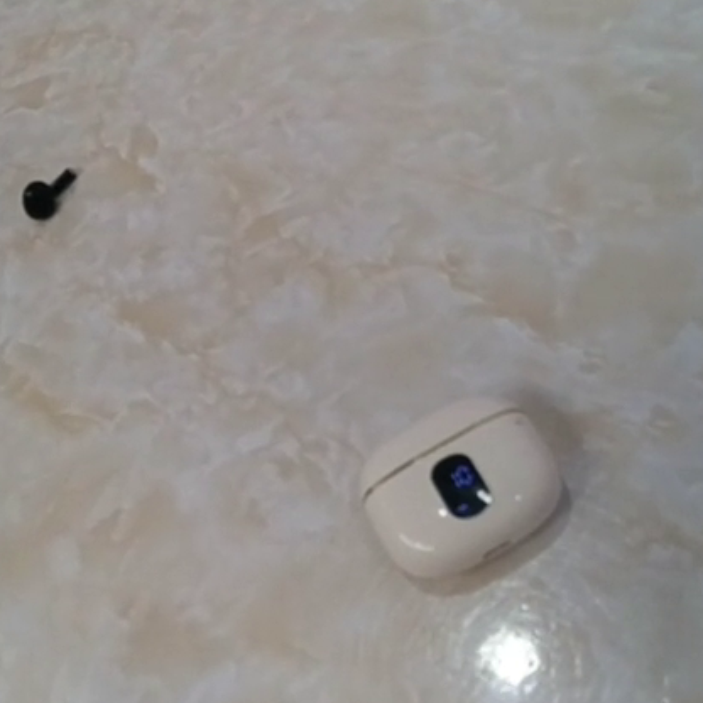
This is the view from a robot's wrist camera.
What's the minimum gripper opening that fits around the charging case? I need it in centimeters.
5.3 centimeters

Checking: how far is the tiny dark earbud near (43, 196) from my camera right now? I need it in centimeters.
39.7 centimeters

